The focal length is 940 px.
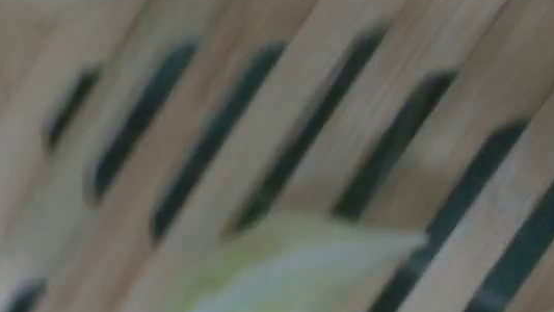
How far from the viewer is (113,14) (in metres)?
0.17

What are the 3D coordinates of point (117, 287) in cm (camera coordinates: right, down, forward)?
(-2.9, 2.4, 17.1)

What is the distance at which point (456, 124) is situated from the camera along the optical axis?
159 millimetres

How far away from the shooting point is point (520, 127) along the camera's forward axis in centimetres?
15.7

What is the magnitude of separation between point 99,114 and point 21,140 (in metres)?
0.02

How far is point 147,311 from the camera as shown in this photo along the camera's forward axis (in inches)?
6.64

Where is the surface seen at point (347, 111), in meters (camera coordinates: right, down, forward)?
(0.012, -0.008, 0.165)

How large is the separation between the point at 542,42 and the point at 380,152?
0.103ft

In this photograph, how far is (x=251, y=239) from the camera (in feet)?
0.50

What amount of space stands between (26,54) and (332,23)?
0.06 meters

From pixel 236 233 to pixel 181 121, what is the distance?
0.078 feet

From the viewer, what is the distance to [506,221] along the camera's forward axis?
154 mm

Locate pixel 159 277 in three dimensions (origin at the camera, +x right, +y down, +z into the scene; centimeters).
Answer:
(-2.1, 2.2, 16.9)

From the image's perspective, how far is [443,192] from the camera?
0.16m

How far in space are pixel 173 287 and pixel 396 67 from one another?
0.182 ft

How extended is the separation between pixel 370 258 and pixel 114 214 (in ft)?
0.17

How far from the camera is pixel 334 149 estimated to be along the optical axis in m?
0.17

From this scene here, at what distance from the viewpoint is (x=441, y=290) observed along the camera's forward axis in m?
0.15
